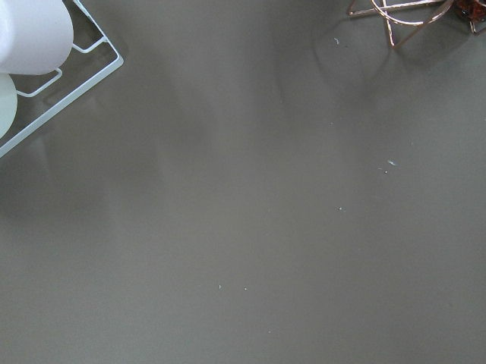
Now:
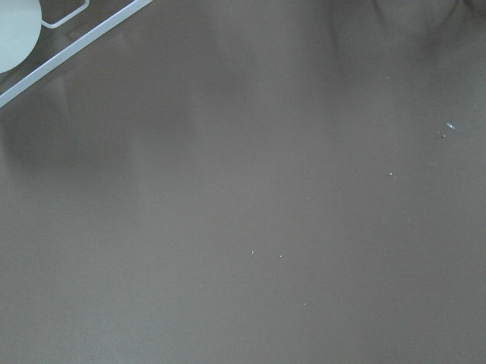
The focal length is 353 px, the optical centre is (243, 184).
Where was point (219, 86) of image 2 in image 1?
[182, 138]
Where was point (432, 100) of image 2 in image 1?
[373, 141]
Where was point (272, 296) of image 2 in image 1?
[240, 325]
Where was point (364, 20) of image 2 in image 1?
[307, 73]
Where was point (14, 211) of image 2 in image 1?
[4, 260]
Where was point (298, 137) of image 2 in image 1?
[255, 180]
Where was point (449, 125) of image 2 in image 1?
[390, 162]
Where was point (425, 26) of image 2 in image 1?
[363, 76]
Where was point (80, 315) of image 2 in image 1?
[66, 351]
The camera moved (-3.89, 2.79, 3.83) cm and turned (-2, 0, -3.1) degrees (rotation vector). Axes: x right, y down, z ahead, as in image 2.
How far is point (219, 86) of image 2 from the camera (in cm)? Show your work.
Same point in image 1: (182, 138)
Lens distortion: small
Without the rotation = (182, 138) rotated by (2, 0, 3.1) degrees = (185, 122)
Parallax in y = 122 - 86 = 36 px
Pixels from centre = 122 - 184 = -62 px
Depth = (focal length * move down - pixels from centre * move ahead) / parallax = (353 * 2.79 - (-62) * 3.83) / 36 = (984.87 - (-237.46)) / 36 = 1222.33 / 36 = 34.0 cm
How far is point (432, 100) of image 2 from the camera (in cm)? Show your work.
Same point in image 1: (373, 141)
Lens distortion: small
Without the rotation = (373, 141) rotated by (2, 0, 3.1) degrees = (376, 136)
Parallax in x = 376 - 432 = -56 px
Pixels from centre = 376 - 243 = 133 px
Depth = (focal length * move right - pixels from centre * move ahead) / parallax = (353 * (-3.89) - 133 * 3.83) / (-56) = (-1373.17 - 509.39) / (-56) = -1882.56 / (-56) = 33.6 cm
